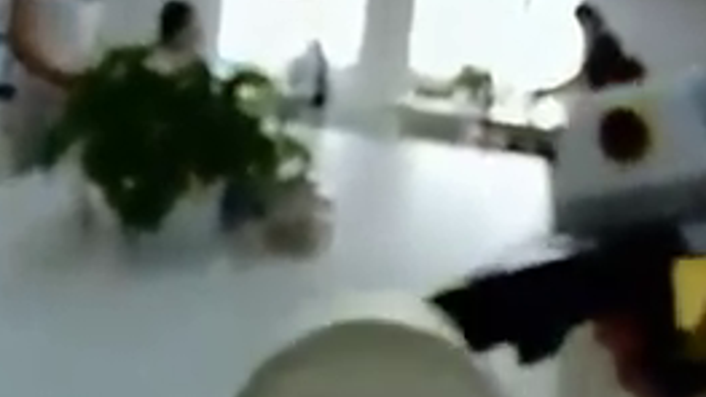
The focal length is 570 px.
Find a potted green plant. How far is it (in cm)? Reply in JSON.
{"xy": [194, 138], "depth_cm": 77.0}
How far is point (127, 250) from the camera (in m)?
0.853
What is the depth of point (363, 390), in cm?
10.6
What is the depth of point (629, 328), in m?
0.236
